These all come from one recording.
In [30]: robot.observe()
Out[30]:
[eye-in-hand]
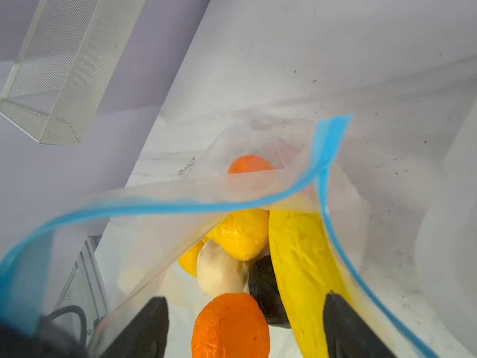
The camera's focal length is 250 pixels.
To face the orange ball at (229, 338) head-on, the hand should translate 0.7 centimetres to the left and 8.2 centimetres down.
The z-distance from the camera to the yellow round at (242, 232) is 21.0 centimetres.
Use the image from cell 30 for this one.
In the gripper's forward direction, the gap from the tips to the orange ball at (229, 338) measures 3.7 centimetres.
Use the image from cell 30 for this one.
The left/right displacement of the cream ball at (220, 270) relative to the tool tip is 1.9 centimetres to the left.
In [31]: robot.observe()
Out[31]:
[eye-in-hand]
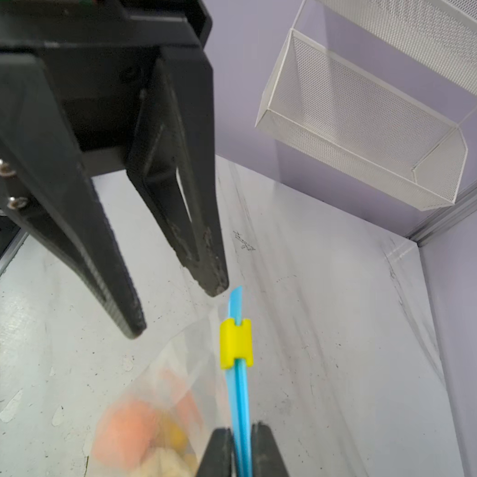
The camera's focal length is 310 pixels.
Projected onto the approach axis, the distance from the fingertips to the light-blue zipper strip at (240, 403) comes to 0.6 centimetres.
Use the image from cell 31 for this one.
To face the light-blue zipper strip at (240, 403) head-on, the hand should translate 0.2 centimetres to the right and 0.8 centimetres up.
